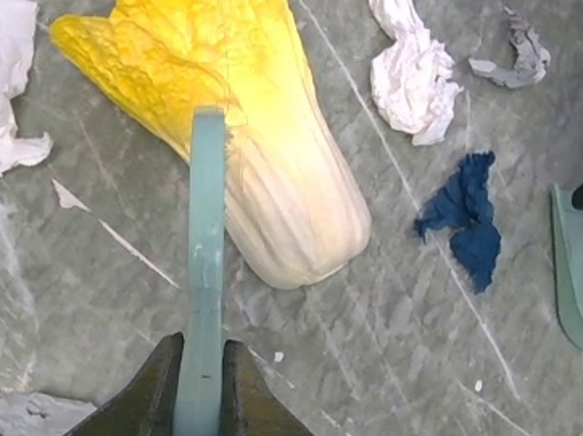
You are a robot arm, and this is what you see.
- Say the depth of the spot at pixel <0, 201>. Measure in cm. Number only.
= 36.0
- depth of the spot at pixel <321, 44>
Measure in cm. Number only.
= 45.9
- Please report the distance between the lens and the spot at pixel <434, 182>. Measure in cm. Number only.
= 46.0
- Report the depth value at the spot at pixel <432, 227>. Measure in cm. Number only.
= 43.7
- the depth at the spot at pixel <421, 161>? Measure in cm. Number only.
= 46.0
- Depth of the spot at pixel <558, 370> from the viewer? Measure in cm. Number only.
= 45.3
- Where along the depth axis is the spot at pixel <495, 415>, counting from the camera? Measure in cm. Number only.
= 42.8
